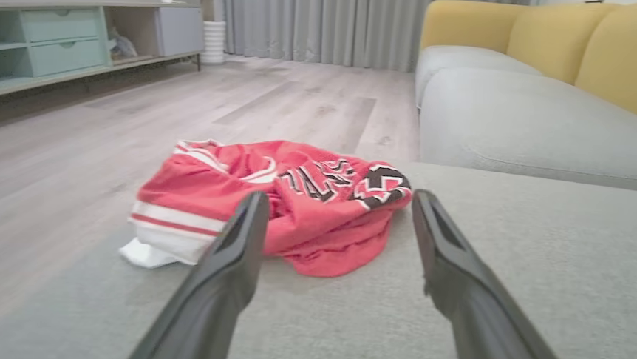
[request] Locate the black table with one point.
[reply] I can't see the black table here.
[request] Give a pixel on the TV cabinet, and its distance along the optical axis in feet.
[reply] 15,49, 5.4 ft
